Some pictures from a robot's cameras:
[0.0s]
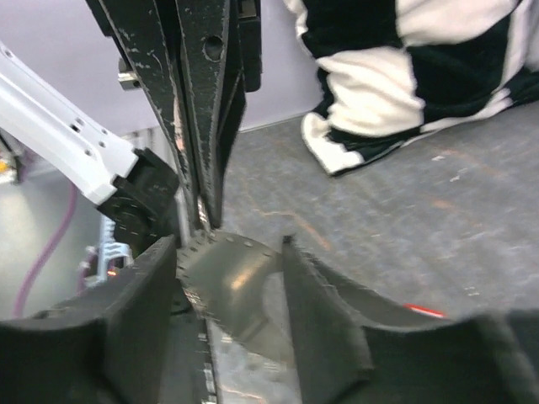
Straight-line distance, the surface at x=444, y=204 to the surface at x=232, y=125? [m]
About 0.404 meters apart.
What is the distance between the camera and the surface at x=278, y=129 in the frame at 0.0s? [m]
The camera is 0.657 meters from the surface at x=278, y=129 in the frame at 0.0s.
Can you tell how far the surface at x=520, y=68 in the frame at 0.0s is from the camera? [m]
Maybe 0.669 meters.
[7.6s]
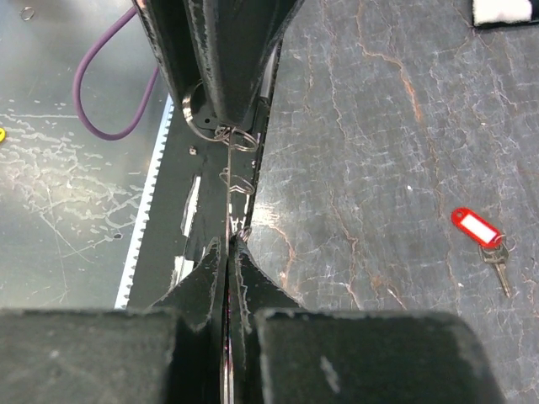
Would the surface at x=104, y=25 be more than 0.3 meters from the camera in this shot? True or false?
True
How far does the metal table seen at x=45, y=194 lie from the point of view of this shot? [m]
It's 0.429 meters away.
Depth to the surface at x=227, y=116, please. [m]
Somewhere near 0.120 meters.
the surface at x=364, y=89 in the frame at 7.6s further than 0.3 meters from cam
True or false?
True
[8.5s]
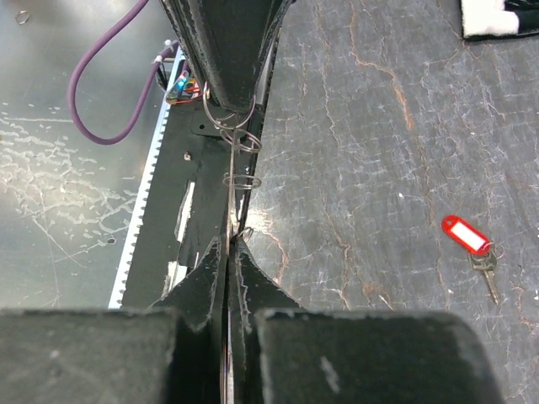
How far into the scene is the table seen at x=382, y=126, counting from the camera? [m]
I'd say 0.426 meters.
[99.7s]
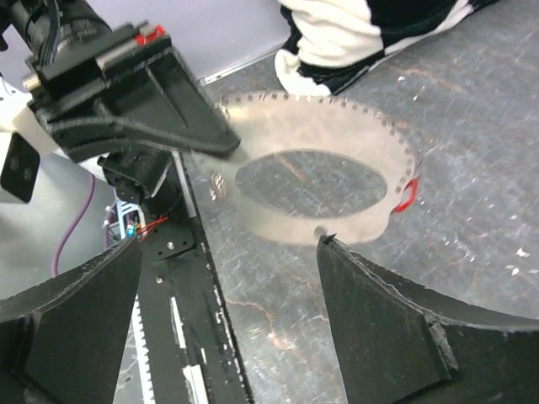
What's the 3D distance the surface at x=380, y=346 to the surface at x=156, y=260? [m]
It comes to 0.475 meters.
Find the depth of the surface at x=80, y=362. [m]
It's about 0.086 meters away.
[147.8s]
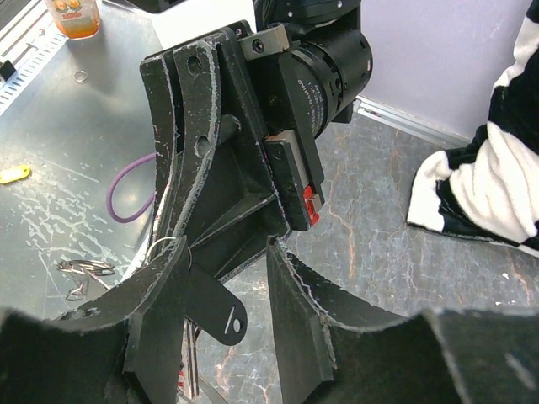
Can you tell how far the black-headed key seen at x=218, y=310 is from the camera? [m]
I'd say 0.163 meters.
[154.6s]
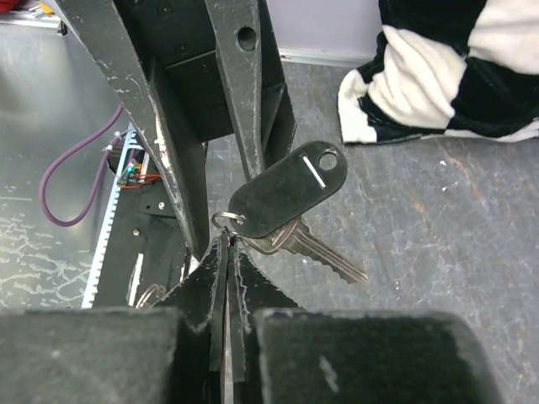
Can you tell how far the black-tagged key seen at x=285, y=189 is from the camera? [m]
Around 0.134 meters.
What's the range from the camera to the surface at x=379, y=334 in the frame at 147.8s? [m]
Looks like 0.043 meters.
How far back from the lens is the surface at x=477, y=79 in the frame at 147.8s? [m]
0.620 meters.
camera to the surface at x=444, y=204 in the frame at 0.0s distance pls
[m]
About 0.508 meters.
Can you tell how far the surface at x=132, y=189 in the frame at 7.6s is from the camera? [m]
Close to 0.420 meters.
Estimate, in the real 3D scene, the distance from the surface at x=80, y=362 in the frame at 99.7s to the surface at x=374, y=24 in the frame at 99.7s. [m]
Straight line: 0.593 meters.
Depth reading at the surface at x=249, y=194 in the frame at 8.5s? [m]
Roughly 0.421 meters from the viewpoint.
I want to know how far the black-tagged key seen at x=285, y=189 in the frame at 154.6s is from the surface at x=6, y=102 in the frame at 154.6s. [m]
roughly 0.641 meters
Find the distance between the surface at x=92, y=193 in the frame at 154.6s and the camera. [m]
Estimated at 0.511 meters.
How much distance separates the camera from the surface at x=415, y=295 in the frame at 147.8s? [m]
Roughly 0.554 meters from the viewpoint.
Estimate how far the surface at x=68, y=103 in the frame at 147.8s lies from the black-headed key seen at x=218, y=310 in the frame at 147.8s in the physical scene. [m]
The distance is about 0.589 meters.
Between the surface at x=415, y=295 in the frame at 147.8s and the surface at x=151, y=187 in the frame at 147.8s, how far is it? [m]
Looks like 0.429 meters.
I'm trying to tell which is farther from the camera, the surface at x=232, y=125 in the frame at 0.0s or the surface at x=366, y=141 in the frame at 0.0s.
I think the surface at x=366, y=141 in the frame at 0.0s.
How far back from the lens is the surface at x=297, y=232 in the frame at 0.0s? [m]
0.492 meters or so.
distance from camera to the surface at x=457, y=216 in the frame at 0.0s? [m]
Somewhere near 0.491 meters.
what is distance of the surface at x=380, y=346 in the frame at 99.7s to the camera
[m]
The surface at x=380, y=346 in the frame at 99.7s sits about 0.090 meters away.
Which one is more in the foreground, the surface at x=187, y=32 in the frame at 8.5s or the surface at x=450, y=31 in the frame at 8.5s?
The surface at x=187, y=32 in the frame at 8.5s is nearer.
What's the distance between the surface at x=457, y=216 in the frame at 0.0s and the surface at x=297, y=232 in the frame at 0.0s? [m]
Around 0.203 meters.
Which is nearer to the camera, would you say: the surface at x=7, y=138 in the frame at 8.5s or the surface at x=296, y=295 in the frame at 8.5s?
That would be the surface at x=296, y=295 in the frame at 8.5s.
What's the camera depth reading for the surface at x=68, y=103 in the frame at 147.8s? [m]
Close to 0.600 meters.
